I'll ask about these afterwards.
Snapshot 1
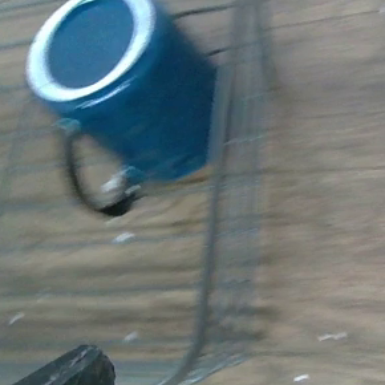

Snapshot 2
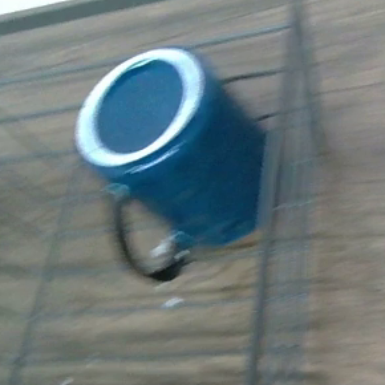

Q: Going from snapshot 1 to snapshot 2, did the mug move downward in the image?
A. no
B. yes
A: B
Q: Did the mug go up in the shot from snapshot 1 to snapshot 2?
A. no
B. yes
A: A
